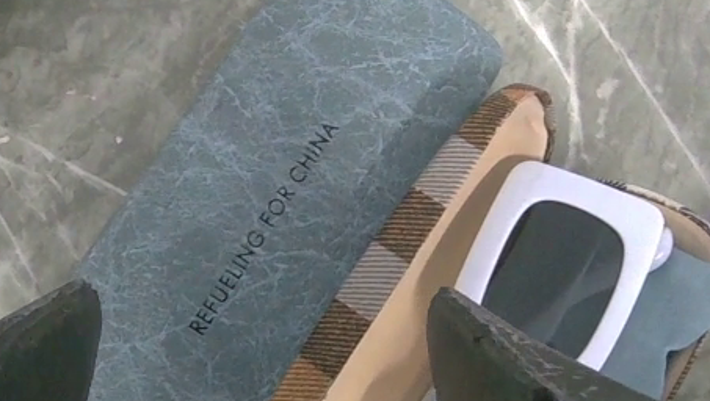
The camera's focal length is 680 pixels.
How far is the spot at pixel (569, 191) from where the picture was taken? 8.0 in.
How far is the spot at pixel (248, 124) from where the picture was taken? 7.1 in.
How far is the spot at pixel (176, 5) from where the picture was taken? 8.4 in.
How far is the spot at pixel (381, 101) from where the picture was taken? 7.4 in.
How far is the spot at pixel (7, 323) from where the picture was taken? 4.3 in.
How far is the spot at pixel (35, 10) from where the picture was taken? 8.0 in.
